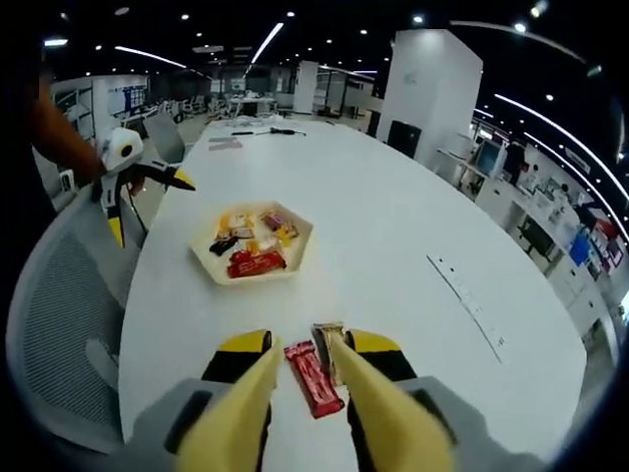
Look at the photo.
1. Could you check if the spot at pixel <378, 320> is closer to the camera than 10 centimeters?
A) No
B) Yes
A) No
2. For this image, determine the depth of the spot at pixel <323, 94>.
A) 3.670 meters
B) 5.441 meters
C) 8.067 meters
B) 5.441 meters
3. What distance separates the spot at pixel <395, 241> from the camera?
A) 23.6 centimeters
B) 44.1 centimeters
B) 44.1 centimeters
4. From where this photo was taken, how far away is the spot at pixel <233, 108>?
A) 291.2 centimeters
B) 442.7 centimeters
B) 442.7 centimeters
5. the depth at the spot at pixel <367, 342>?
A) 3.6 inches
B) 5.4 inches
A) 3.6 inches
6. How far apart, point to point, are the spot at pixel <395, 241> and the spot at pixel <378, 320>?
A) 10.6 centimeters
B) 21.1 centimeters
B) 21.1 centimeters
